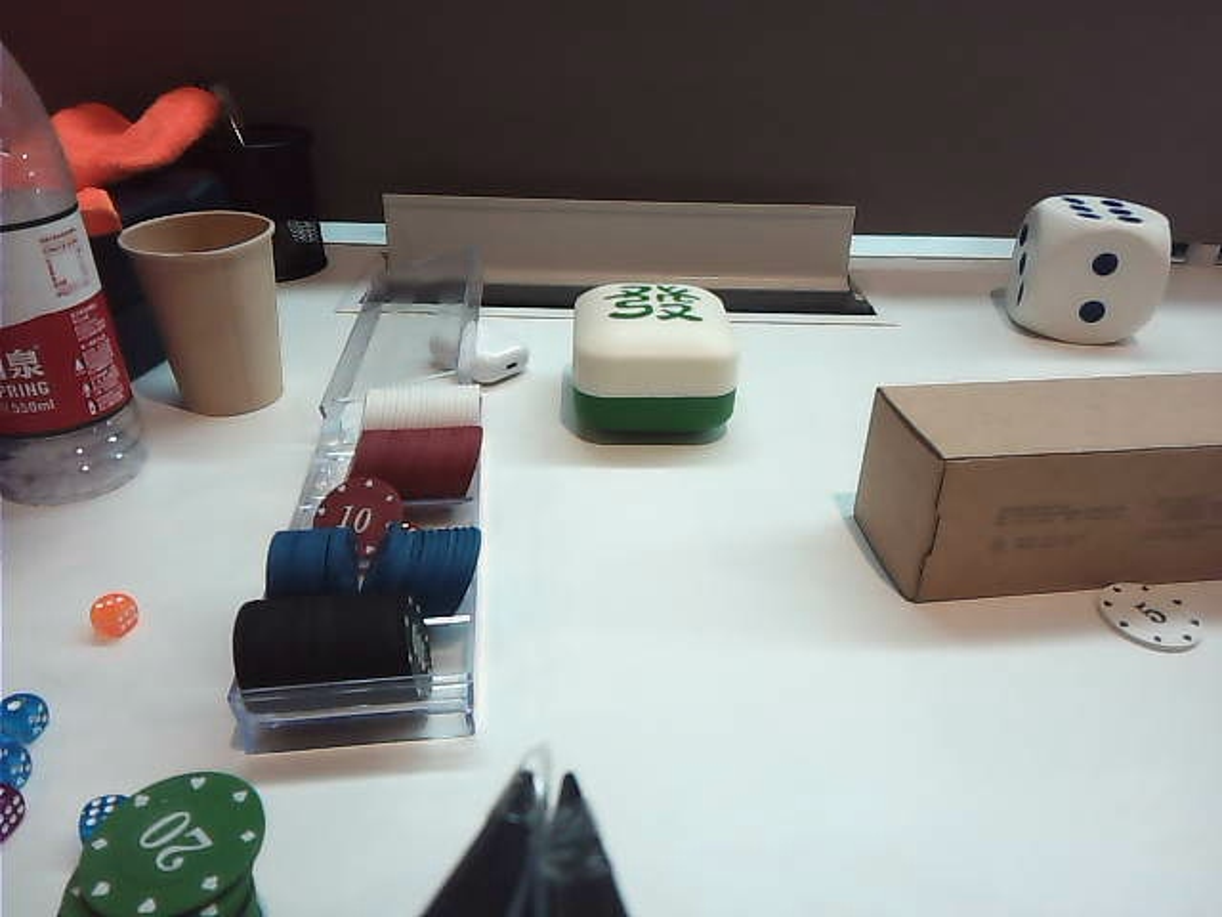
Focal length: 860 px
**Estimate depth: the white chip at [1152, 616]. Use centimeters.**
The distance from the camera to the white chip at [1152, 616] is 34.8 centimeters.

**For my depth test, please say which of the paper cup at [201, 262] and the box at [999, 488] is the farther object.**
Given the paper cup at [201, 262] and the box at [999, 488], the farther one from the lens is the paper cup.

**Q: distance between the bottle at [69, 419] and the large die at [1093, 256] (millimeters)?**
Straight-line distance, the bottle at [69, 419] to the large die at [1093, 256]: 589 millimeters.

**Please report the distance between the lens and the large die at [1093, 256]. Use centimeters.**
From the lens, the large die at [1093, 256] is about 56.6 centimeters away.

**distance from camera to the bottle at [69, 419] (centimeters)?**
Looking through the camera, the bottle at [69, 419] is about 38.6 centimeters away.

